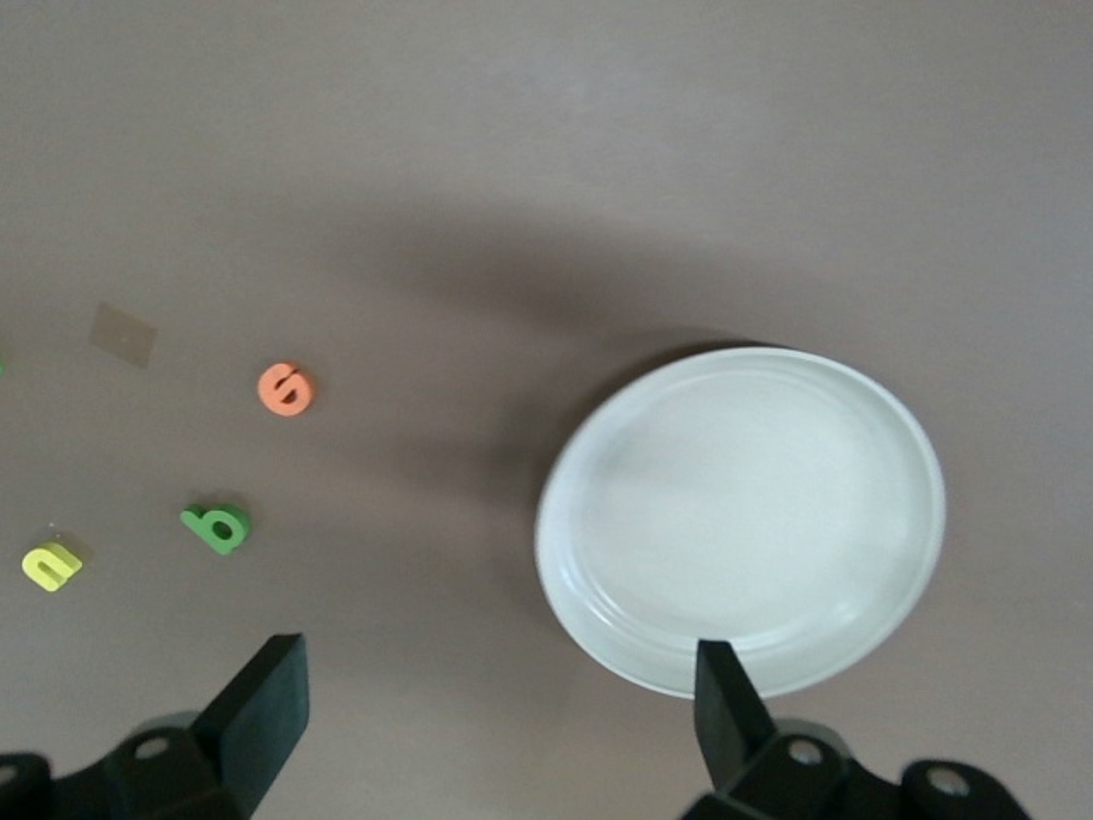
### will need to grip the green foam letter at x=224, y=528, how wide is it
1.1 inches

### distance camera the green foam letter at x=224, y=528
Approximately 14.3 inches.

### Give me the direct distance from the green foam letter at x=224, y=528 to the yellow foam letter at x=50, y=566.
Best guess: 4.0 inches.

